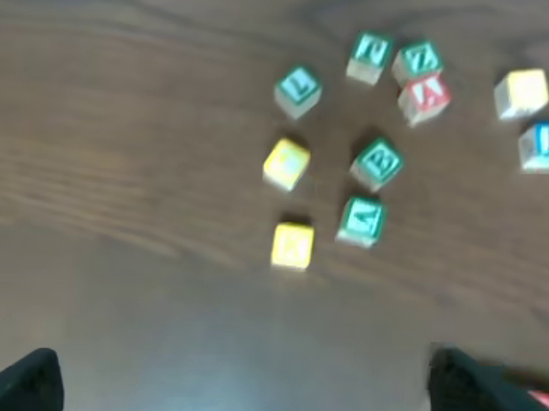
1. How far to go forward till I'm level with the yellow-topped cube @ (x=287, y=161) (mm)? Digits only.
317
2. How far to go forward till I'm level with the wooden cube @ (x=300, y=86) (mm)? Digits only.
358
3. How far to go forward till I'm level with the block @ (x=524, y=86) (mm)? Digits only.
345
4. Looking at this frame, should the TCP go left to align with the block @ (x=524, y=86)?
No
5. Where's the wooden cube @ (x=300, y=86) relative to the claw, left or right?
right
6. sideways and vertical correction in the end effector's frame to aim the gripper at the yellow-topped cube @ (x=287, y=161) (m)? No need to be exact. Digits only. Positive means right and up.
(0.04, -0.08)
